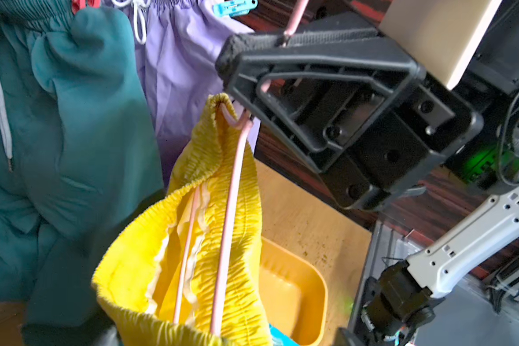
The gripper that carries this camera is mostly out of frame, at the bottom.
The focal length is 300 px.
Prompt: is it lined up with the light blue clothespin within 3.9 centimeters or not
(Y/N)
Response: N

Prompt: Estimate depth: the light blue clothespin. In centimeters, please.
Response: Around 34.6 centimeters

